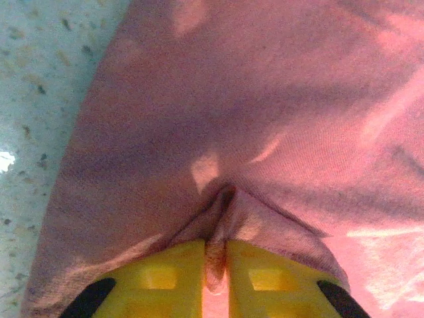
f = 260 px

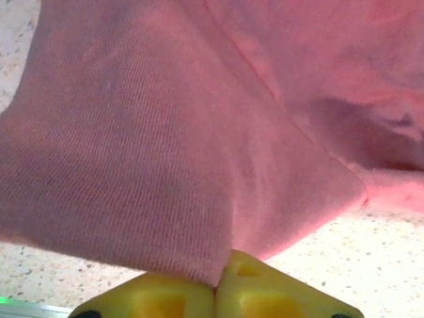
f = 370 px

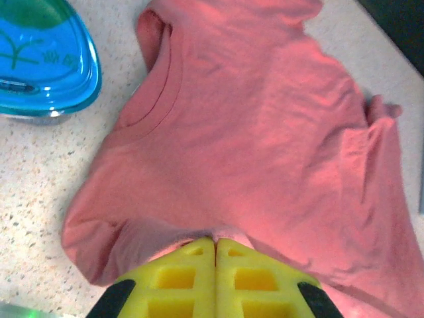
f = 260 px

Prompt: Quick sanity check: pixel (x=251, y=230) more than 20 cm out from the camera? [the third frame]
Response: Yes

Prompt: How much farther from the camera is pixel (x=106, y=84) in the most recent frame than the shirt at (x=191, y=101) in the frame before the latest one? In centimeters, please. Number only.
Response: 16.4

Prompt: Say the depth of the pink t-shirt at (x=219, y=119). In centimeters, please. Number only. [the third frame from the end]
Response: 7.5

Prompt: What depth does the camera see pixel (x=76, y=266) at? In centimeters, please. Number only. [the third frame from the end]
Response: 7.8

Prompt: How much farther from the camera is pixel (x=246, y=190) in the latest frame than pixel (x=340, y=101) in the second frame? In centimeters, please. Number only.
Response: 8.1

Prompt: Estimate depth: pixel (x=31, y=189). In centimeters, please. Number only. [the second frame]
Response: 8.4

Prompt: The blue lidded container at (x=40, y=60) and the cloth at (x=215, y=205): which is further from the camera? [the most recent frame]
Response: cloth

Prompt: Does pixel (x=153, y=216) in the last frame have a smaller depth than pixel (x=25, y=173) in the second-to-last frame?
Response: No

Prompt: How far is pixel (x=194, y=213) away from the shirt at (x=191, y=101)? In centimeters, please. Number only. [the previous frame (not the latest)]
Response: 4.1

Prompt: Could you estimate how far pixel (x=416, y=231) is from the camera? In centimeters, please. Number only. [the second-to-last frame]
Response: 34.3

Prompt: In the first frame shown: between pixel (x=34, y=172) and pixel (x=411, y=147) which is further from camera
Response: pixel (x=411, y=147)

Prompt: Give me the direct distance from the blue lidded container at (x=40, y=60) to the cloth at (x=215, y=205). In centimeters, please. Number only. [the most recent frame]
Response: 22.9

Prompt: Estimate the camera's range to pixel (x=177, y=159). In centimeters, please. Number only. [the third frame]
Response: 30.6

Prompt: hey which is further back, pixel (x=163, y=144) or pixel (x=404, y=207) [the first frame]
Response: pixel (x=404, y=207)

